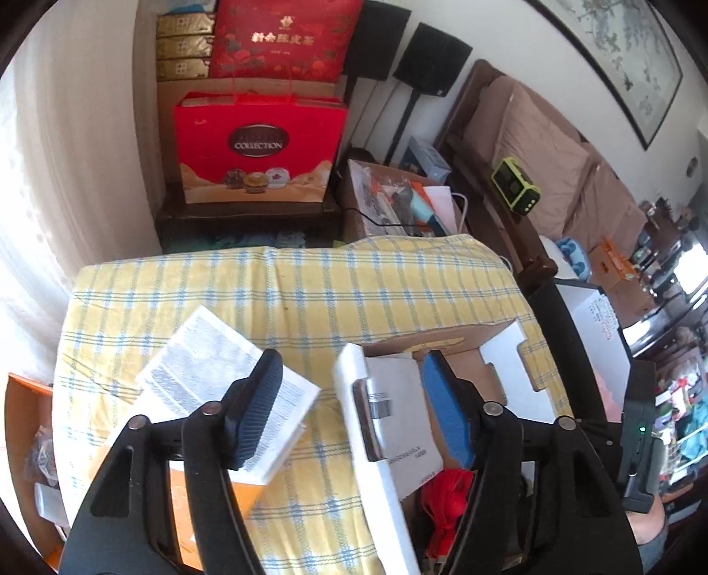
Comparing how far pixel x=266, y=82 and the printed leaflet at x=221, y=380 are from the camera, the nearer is the printed leaflet at x=221, y=380.
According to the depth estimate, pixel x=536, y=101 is 666mm from the camera.
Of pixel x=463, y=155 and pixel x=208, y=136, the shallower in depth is pixel x=208, y=136.
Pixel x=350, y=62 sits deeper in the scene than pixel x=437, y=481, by 326mm.
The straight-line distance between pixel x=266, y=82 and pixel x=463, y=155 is 651mm.
